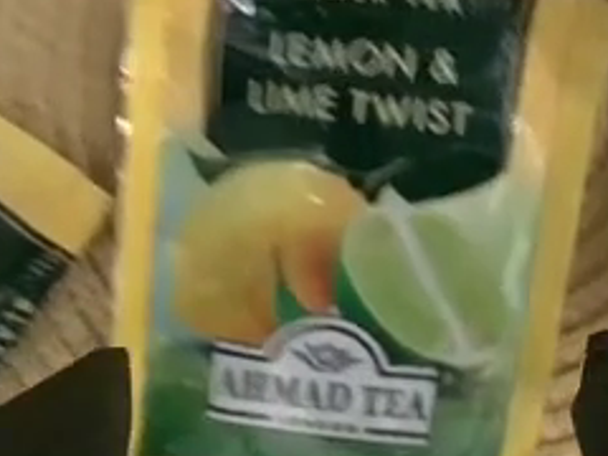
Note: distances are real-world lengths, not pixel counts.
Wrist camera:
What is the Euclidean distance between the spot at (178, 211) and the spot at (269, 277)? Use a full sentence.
The 3D distance between the spot at (178, 211) and the spot at (269, 277) comes to 1.7cm.

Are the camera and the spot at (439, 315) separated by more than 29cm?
no

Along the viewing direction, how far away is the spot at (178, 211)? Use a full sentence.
Seen from the camera, the spot at (178, 211) lies at a depth of 12.4cm.

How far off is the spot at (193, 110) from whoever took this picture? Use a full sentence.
Judging by eye, the spot at (193, 110) is 12.1cm from the camera.

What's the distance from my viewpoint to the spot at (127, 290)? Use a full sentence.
The distance from the camera to the spot at (127, 290) is 12.7cm.

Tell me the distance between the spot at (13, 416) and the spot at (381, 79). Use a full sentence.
The spot at (13, 416) and the spot at (381, 79) are 6.7cm apart.

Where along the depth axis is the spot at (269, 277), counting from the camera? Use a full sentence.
The z-distance from the camera to the spot at (269, 277) is 12.5cm.

